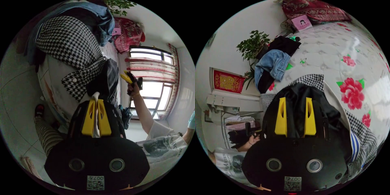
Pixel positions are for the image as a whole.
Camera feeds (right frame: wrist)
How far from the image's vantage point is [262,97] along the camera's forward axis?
0.42 metres

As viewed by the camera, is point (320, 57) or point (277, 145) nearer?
point (277, 145)

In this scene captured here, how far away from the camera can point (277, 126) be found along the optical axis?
67mm

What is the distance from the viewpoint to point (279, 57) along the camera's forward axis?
31.1 centimetres

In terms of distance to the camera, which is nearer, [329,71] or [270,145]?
[270,145]

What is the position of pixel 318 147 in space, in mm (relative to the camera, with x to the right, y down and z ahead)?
(25, 44, 39)

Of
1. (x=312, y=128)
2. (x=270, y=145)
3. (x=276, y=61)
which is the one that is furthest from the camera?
(x=276, y=61)

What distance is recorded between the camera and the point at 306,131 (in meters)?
0.06

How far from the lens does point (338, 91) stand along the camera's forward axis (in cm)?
19.0

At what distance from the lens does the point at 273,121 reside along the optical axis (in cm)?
7.3

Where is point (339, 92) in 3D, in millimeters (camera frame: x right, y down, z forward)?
(202, -32, 187)

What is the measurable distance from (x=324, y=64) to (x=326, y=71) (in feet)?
0.14

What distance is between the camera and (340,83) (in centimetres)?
18.7

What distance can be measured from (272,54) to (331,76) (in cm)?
38.2

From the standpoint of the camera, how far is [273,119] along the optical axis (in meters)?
0.07

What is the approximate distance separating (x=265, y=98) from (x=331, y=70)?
17.07 inches

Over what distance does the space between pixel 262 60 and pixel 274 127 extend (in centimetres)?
45.0
